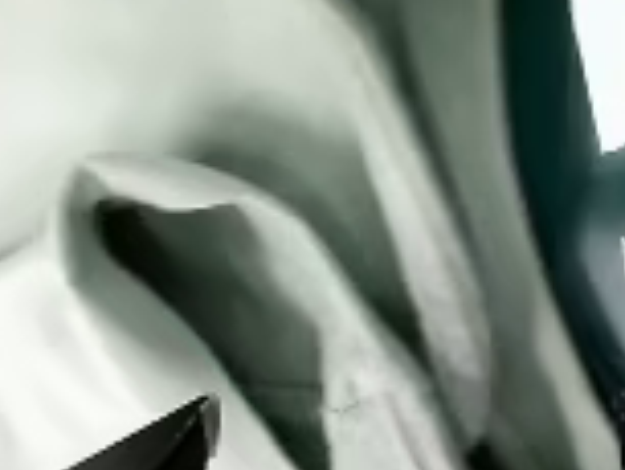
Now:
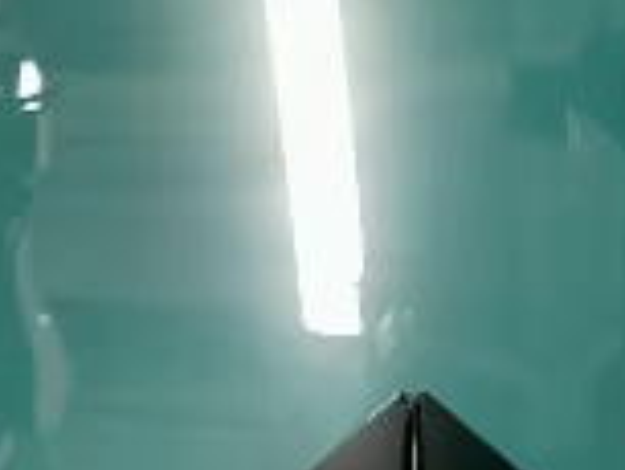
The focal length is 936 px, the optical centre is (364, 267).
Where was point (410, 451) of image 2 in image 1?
on the gripper
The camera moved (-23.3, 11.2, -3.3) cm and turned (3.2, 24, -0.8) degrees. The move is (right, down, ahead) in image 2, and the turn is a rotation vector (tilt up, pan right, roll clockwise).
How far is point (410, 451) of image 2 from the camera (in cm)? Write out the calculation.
Match in image 1: it moves with the camera, so can't triangulate
Depth ~ 17.1 cm
